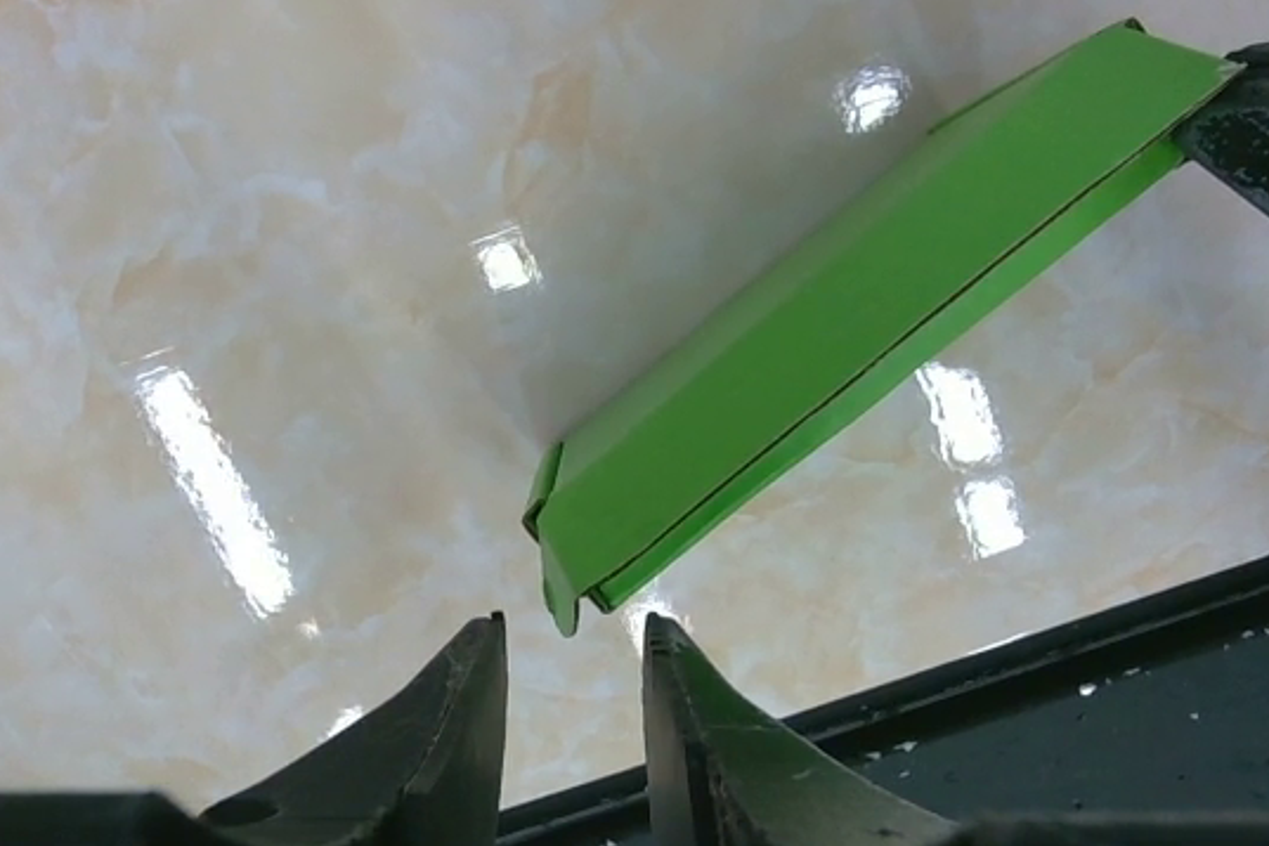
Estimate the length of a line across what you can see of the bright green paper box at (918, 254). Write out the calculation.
Physical span ~ 12.6 cm
Opposite edges: (542, 552), (1182, 47)
Span in pixels = sqrt((1182 - 542)**2 + (552 - 47)**2) = 815 px
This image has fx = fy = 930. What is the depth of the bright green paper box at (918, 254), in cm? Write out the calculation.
Distance = focal length * physical span / span in pixels = 930 * 12.6 / 815 = 14.4 cm
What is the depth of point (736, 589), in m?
0.26
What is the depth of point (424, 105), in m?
0.23
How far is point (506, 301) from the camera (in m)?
0.24
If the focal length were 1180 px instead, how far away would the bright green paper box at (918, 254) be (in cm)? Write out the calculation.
Distance = focal length * physical span / span in pixels = 1180 * 12.6 / 815 = 18.2 cm
